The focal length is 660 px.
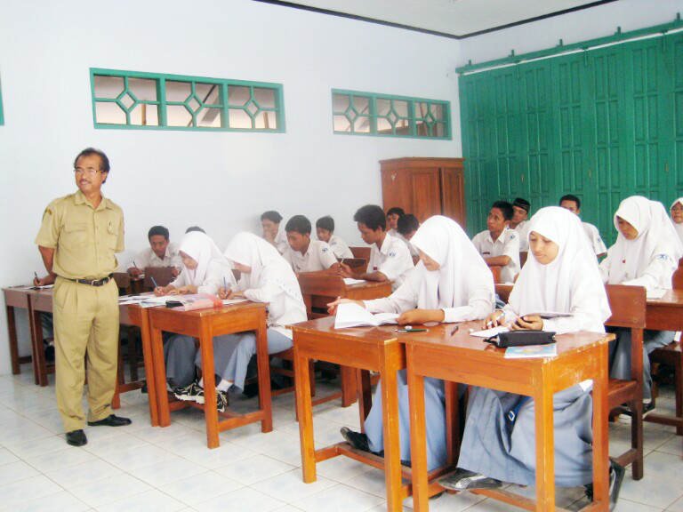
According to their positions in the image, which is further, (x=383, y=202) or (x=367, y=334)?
(x=383, y=202)

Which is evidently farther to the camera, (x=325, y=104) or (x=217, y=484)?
(x=325, y=104)

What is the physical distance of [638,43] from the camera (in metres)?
7.46

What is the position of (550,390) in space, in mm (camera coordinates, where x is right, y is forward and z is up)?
(633, 1990, -409)

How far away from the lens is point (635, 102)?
7.59 metres

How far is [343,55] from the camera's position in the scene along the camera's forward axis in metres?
7.77

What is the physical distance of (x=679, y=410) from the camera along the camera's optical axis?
129 inches

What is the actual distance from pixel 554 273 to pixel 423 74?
6.54m

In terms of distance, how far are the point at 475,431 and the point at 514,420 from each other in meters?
0.15

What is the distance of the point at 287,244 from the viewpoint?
6.49m

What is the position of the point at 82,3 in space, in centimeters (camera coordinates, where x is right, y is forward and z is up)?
(-229, 579, 223)

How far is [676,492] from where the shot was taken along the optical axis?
8.35 ft

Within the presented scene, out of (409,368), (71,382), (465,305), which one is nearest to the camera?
(409,368)

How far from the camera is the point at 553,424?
6.90ft

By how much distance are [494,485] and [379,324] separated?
2.45 feet

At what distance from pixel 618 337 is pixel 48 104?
490 centimetres

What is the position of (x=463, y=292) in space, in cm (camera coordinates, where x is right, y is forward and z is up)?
(54, 290, -16)

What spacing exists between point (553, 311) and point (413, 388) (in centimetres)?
70

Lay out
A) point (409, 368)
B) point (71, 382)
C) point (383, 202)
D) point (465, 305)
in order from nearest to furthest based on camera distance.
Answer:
1. point (409, 368)
2. point (465, 305)
3. point (71, 382)
4. point (383, 202)

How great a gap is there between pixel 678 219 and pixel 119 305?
5.11 m

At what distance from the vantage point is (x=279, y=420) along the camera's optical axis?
384 centimetres

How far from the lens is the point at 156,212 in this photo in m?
6.24

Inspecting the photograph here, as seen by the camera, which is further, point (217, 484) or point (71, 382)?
point (71, 382)
